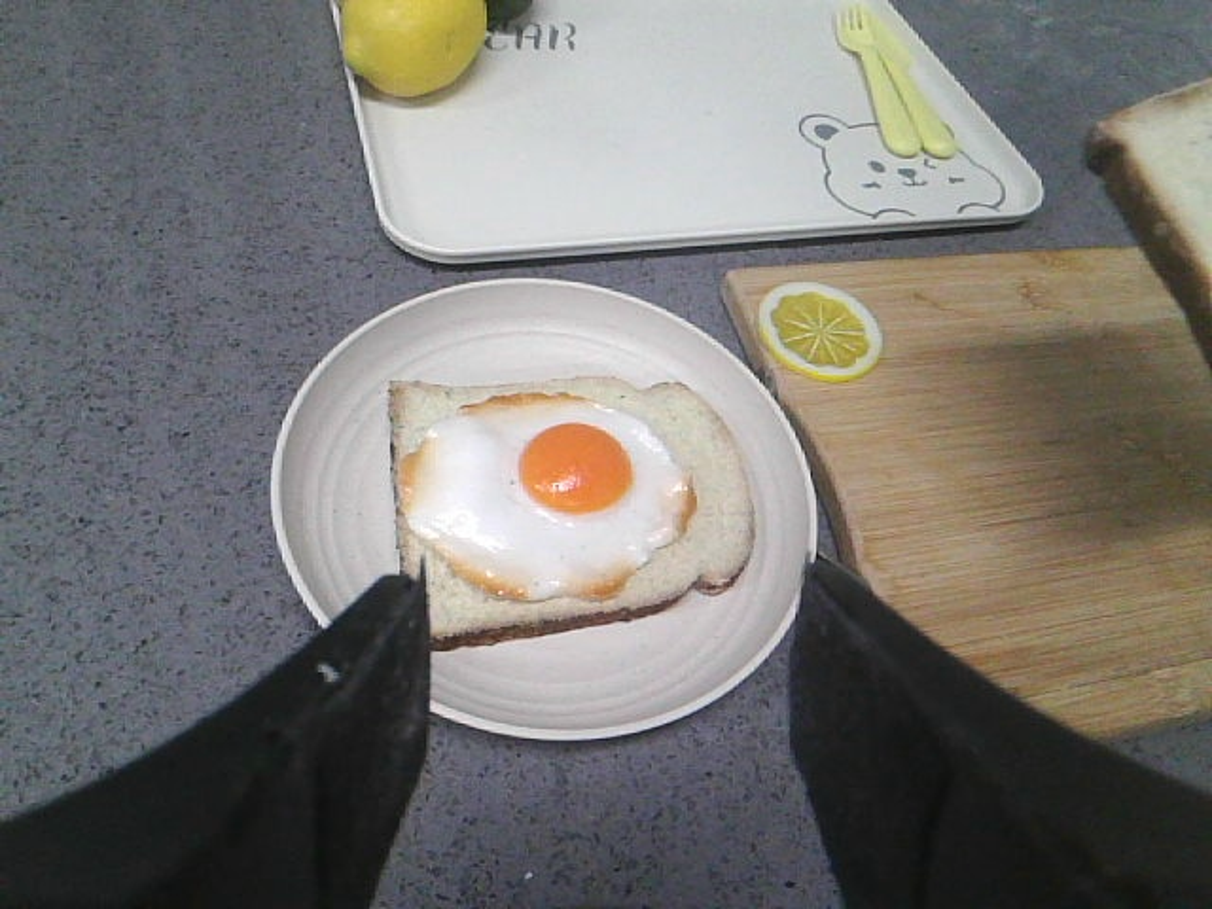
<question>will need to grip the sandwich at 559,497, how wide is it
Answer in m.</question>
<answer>0.132 m</answer>
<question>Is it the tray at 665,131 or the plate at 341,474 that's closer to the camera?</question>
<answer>the plate</answer>
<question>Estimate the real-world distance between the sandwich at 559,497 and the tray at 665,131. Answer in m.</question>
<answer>0.275 m</answer>
